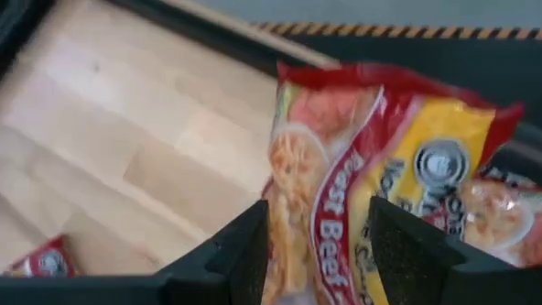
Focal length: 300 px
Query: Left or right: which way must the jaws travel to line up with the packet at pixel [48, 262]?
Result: left
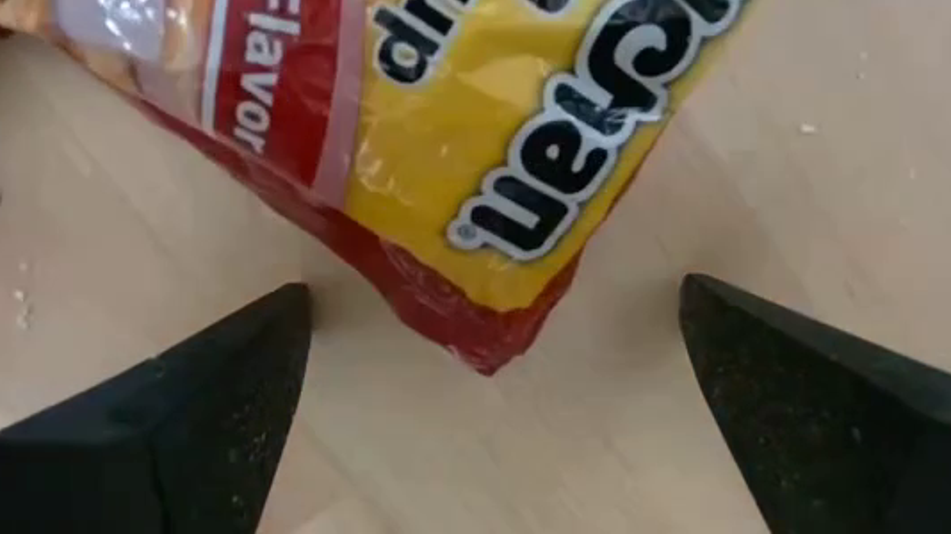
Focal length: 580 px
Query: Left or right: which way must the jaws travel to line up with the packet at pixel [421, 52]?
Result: left
